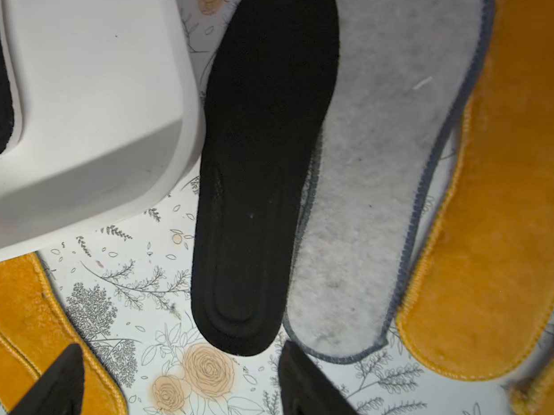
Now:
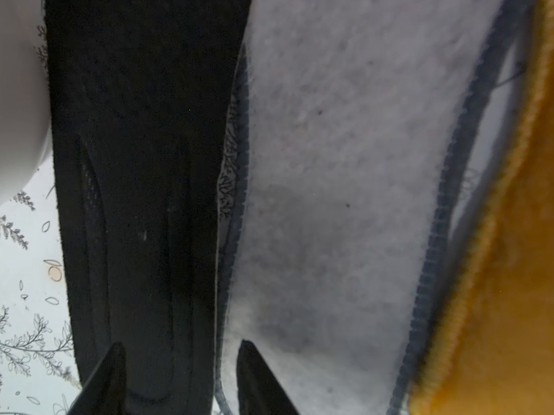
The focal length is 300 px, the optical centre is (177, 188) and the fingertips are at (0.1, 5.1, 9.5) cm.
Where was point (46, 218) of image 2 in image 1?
[177, 202]
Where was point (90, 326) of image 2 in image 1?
[203, 271]
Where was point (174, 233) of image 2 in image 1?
[269, 216]
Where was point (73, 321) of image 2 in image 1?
[193, 267]
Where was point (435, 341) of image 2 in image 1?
[410, 281]
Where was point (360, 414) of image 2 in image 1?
[369, 324]
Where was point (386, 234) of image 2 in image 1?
[388, 222]
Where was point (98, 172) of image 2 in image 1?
[225, 178]
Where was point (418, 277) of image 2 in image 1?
[402, 245]
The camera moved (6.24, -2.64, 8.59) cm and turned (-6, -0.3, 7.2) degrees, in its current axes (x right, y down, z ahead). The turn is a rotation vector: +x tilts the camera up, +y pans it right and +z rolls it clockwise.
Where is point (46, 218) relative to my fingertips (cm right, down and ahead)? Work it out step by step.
Match in image 1: (177, 202)
Lens distortion: small
Without the rotation = (177, 202) rotated by (6, 0.3, -7.2) degrees = (178, 170)
Parallax in x = 178 − 46 = 132 px
Pixels from centre = 178 − 177 = 1 px
Depth = (focal length × move right − pixels from centre × move ahead) / parallax = (300 × 6.24 − 1 × 8.59) / 132 = (1872 − 8.59) / 132 = 1863.41 / 132 = 14.1 cm
Right of the camera = (x − centre x) × depth / focal length = (46 − 177) × 14.1 / 300 = -6.2 cm
Down from the camera = (y − centre y) × depth / focal length = (218 − 188) × 14.1 / 300 = 1.4 cm
From the fingertips = (right, down, depth) − fingertips = (-6.2, 1.4, 14.1) − (0.1, 5.1, 9.5) = (-6.3, -3.7, 4.6) cm
If I closed now, would that point be between the fingertips? no
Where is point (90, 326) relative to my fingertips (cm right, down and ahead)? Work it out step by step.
Match in image 1: (203, 271)
Lens distortion: small
Without the rotation = (203, 271) rotated by (6, 0.3, -7.2) degrees = (212, 234)
Parallax in x = 212 − 90 = 122 px
Pixels from centre = 212 − 177 = 35 px
Depth = (focal length × move right − pixels from centre × move ahead) / parallax = (300 × 6.24 − 35 × 8.59) / 122 = (1872 − 300.65) / 122 = 1571.35 / 122 = 12.9 cm
Right of the camera ≈ -3.7 cm
Down from the camera ≈ 5.6 cm
From the fingertips = (right, down, depth) − fingertips = (-3.7, 5.6, 12.9) − (0.1, 5.1, 9.5) = (-3.8, 0.5, 3.4) cm
If I closed now, would that point be between the fingertips? no
